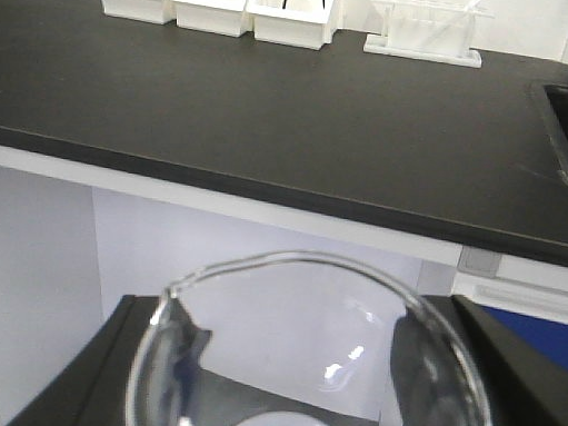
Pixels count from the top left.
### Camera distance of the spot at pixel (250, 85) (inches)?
32.2 inches

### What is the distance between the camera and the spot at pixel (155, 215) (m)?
1.110 meters

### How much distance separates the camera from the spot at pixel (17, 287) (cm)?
96.1 centimeters

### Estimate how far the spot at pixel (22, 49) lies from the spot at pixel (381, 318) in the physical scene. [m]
0.904 meters

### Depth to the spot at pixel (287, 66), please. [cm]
91.6 centimeters

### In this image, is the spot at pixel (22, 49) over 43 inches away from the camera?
no

